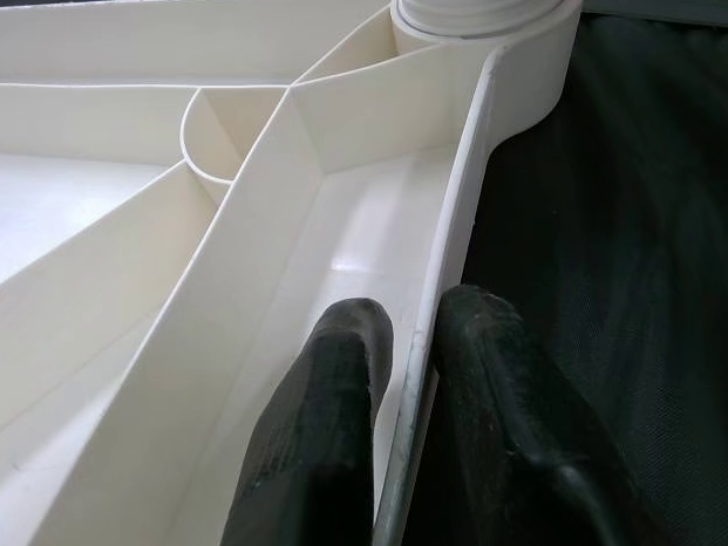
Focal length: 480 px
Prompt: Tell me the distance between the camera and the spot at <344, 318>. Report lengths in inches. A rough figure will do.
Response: 3 in

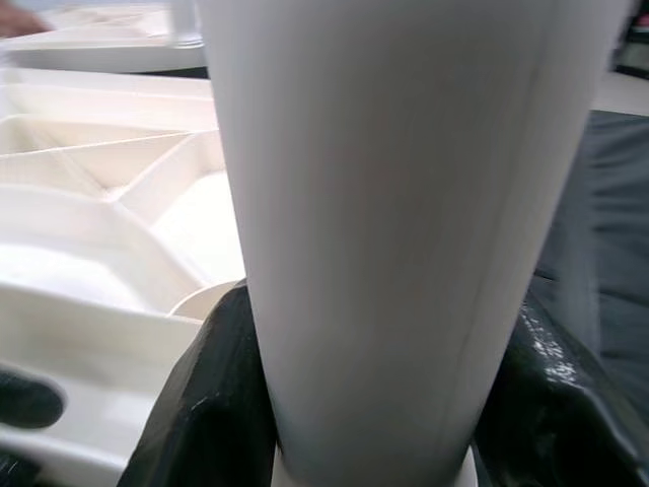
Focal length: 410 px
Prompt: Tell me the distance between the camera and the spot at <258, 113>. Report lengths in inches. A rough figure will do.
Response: 2 in

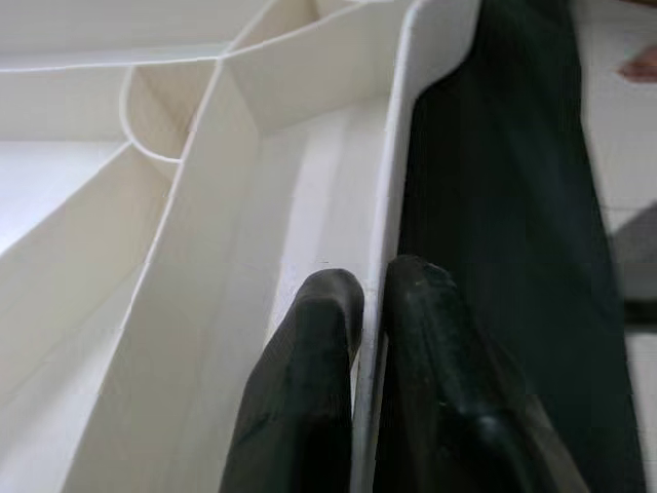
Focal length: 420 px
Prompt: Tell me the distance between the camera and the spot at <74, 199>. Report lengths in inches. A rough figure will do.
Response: 6 in

